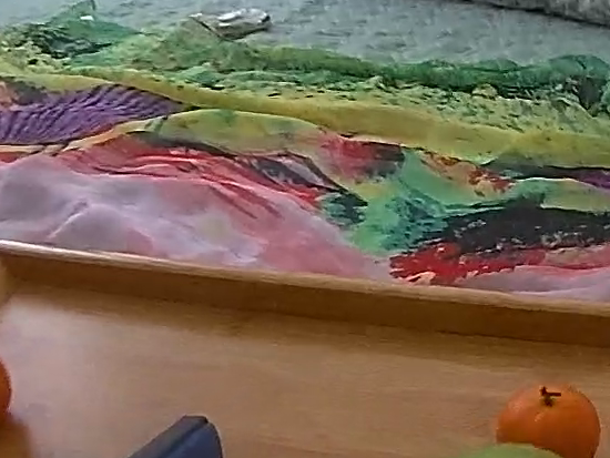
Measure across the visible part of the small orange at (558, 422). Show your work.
Physical size ~ 3.4 cm
Edge pixels: (506, 404), (600, 438)
Size in the image = sqrt((600 - 506)**2 + (438 - 404)**2) = 100 px
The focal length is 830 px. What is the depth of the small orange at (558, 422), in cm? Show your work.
Depth = focal length * physical size / size in the image = 830 * 3.4 / 100 = 28.2 cm
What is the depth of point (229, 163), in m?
0.519
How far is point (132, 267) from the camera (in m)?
0.373
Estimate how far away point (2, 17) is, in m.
1.052
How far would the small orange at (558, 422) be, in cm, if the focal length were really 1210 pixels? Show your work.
Depth = focal length * physical size / size in the image = 1210 * 3.4 / 100 = 41.1 cm
